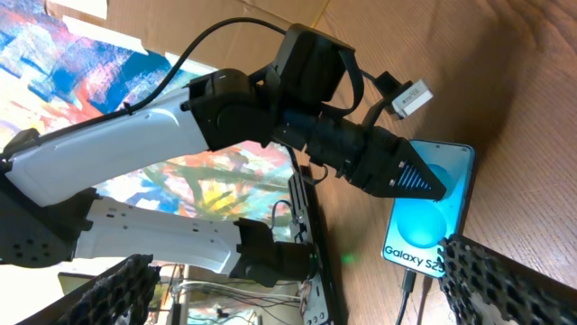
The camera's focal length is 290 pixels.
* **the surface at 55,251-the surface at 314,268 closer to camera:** the surface at 55,251
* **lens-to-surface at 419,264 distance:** 31.3 centimetres
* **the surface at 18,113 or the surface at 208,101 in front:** the surface at 208,101
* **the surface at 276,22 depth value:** 75.0 centimetres
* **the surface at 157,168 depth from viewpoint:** 112.5 centimetres
